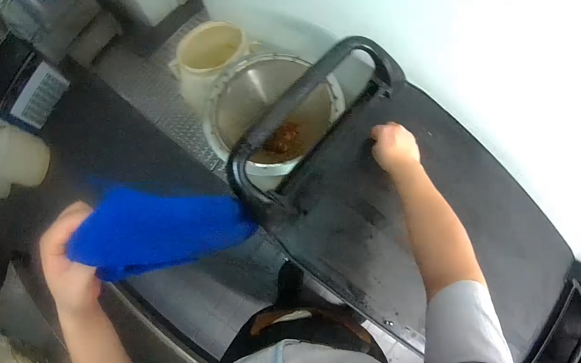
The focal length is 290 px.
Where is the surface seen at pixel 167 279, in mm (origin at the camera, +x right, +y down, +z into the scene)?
(-629, 481, 1284)

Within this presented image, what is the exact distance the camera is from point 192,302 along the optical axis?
1308 millimetres

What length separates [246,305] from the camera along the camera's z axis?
1.335 meters

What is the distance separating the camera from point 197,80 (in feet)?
2.893

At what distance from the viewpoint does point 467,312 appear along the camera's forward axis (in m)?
0.246

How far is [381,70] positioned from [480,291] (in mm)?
512

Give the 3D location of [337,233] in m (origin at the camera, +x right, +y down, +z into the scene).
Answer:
(0.096, 0.106, 0.572)

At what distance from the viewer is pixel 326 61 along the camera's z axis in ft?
1.739

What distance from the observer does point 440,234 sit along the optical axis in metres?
0.354

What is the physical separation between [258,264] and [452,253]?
112.1 cm

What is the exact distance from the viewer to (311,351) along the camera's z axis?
0.320 meters

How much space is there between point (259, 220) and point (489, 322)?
448 millimetres

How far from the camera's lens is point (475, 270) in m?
0.311

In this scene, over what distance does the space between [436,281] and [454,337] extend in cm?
11.5

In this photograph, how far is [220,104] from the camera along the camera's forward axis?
2.577ft

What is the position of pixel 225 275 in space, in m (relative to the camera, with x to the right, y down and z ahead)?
(-0.314, 0.439, 1.281)
